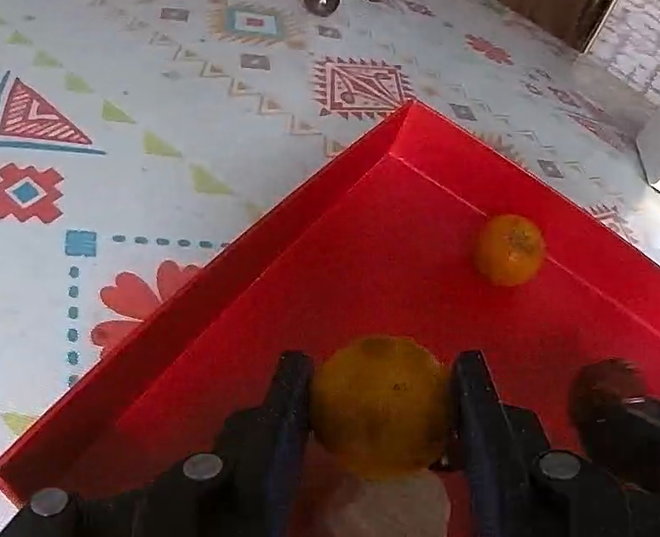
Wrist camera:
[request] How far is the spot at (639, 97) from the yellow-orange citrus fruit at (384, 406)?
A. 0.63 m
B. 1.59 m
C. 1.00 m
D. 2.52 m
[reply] A
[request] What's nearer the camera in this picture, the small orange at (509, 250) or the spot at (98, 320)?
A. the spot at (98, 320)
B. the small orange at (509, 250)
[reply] A
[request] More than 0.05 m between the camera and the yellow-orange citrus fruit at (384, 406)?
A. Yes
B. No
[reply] A
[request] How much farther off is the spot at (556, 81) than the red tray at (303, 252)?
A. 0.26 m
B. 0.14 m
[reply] A
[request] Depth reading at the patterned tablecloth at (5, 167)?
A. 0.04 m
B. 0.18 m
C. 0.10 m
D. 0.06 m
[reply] B
